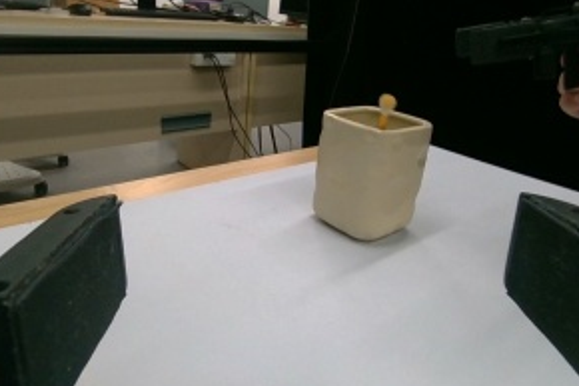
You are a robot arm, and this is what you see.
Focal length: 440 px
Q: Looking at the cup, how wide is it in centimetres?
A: approx. 9.5 cm
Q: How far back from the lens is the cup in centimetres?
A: approx. 36.5 cm
